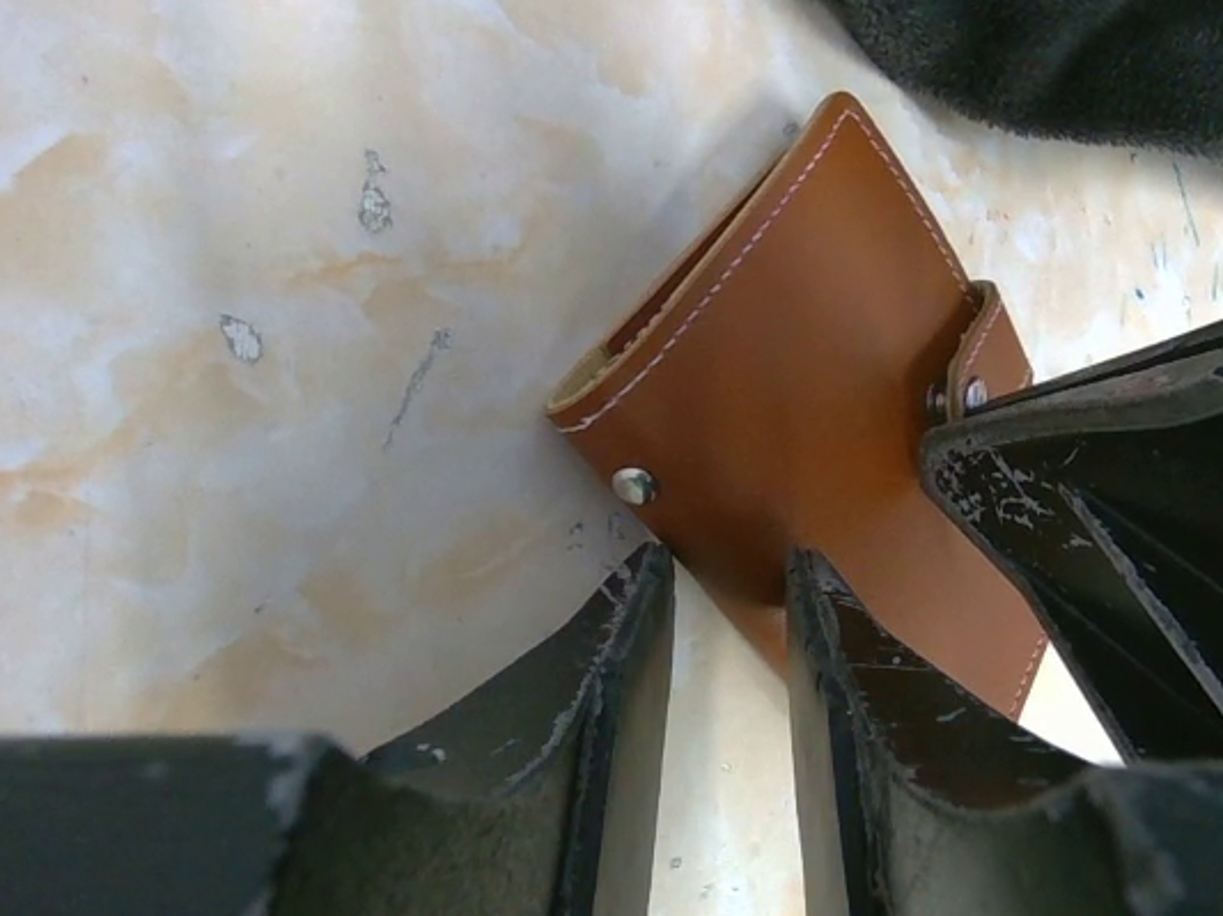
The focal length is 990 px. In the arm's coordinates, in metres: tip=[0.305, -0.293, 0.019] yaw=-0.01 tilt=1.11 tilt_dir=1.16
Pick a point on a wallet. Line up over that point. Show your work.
Wallet: pixel (815, 340)
Where the gripper would land: (720, 571)
Offset right in the image ≈ 0.014 m
Offset up in the image ≈ 0.036 m
Image right, in the arm's axes = (cos(yaw), sin(yaw)) = (cos(-0.01), sin(-0.01)) = (1.000, -0.010)
Image up, in the arm's axes = (-sin(yaw), cos(yaw)) = (0.010, 1.000)
Move = offset right × image right + offset up × image up = 0.014 × (1.000, -0.010) + 0.036 × (0.010, 1.000) = (0.014, 0.036) m
New position = tip + move = (0.305, -0.293) + (0.014, 0.036) = (0.319, -0.257) m
Distance to move = √(0.014² + 0.036²) = 0.039 m
Lined up to begin with (within 0.02 m)? 0.039 ≥ 0.02, so no
